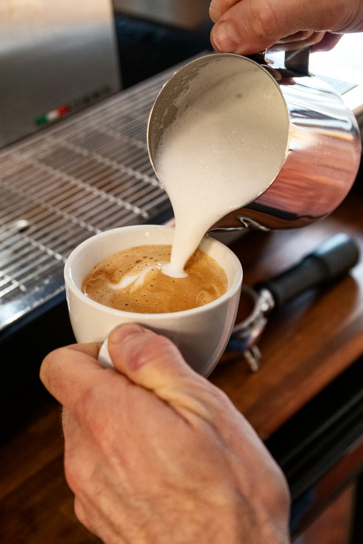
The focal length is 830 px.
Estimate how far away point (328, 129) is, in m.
0.478
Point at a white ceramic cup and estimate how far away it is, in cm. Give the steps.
Pixel: (177, 326)
Endpoints: (64, 269), (232, 323)
Size in the image = √((232 - 64)² + (323 - 269)²) = 176 px
Physical size ≈ 9.4 cm
Depth = focal length × physical size / size in the image = 830 × 9.4 / 176 = 44.3 cm
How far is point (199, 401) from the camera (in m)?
0.403
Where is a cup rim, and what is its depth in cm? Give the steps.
Pixel: (139, 314)
Endpoints: (64, 273), (240, 283)
Size in the image = √((240 - 64)² + (283 - 273)²) = 176 px
Physical size ≈ 9.3 cm
Depth = focal length × physical size / size in the image = 830 × 9.3 / 176 = 43.9 cm
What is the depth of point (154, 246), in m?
0.507
